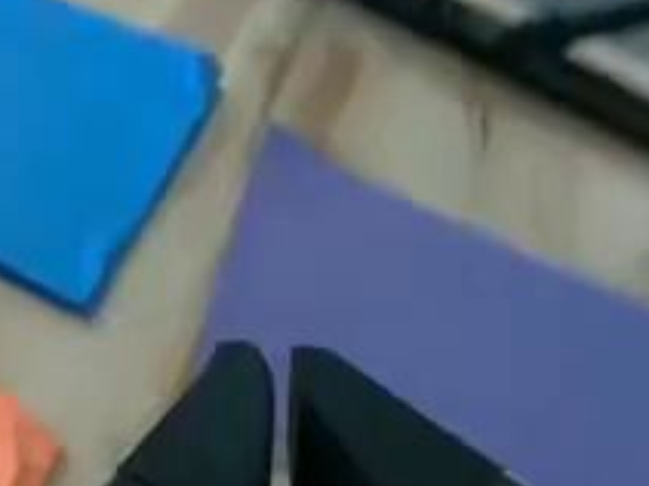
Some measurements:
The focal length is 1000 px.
1. I need to know: is pixel (99, 410) nearer the camera than pixel (610, 398) is?
A: No B: Yes
B
2. Is pixel (106, 19) out past 0.4 m from the camera?
A: Yes B: No
A
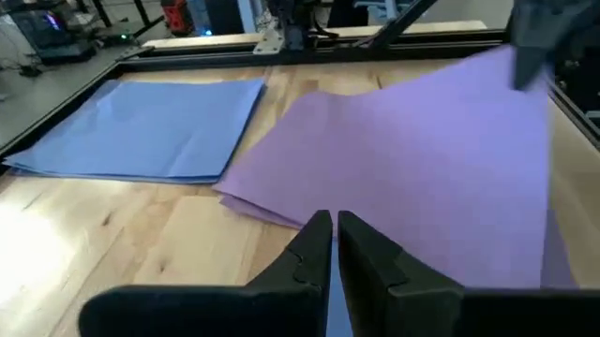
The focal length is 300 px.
3. I need to know: is pixel (321, 57) nearer the camera than pixel (235, 245) is?
A: No B: Yes
A
4. Is pixel (97, 262) out past 0.2 m from the camera?
A: Yes B: No
A
